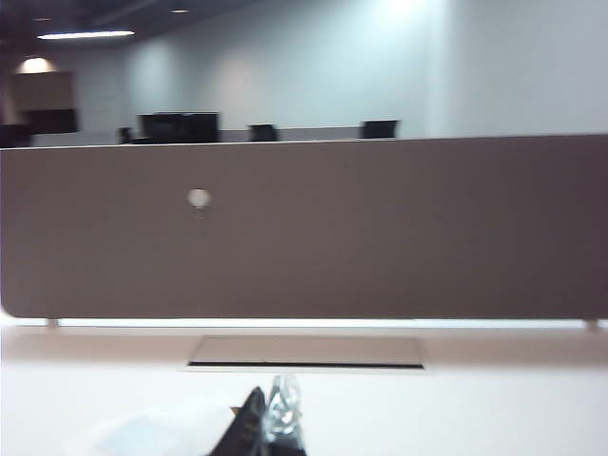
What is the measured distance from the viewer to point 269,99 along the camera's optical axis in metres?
4.482

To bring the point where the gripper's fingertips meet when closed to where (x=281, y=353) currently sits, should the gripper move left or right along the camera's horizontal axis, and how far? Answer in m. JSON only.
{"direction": "left", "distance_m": 0.037}

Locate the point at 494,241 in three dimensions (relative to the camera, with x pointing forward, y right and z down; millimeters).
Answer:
(723, 308, 25)

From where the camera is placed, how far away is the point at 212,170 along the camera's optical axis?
0.730 metres

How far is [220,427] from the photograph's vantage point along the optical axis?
1.771 ft

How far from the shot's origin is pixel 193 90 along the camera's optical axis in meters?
4.726

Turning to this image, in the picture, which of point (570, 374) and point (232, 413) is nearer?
point (232, 413)

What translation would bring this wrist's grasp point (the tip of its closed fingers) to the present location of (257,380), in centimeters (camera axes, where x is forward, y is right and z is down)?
(54.7, -6.8, 19.1)

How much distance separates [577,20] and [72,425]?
2871mm

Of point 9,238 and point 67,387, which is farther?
point 9,238

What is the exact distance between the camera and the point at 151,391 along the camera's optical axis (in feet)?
2.047

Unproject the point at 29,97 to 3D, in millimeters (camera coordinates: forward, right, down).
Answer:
(4715, -3042, -1406)

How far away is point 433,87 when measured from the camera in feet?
12.308

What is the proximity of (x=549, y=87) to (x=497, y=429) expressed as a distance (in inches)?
100.21

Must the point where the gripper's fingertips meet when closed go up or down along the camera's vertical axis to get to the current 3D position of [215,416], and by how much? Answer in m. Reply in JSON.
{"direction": "down", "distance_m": 0.210}

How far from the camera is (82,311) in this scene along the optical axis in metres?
0.822

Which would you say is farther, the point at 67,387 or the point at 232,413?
the point at 67,387

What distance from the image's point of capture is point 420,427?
53.3 centimetres

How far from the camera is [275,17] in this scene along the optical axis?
433.0 centimetres

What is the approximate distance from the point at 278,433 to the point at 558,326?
843mm

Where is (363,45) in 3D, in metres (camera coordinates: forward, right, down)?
(4.100, 0.509, -1.716)

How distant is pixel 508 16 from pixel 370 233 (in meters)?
2.841

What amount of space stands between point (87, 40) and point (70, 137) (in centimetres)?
111.0

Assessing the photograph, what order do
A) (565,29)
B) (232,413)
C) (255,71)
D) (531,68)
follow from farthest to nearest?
(255,71)
(531,68)
(565,29)
(232,413)

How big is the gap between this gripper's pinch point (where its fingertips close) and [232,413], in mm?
520

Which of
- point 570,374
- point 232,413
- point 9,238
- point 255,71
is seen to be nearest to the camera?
point 232,413

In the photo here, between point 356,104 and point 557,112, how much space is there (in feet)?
6.758
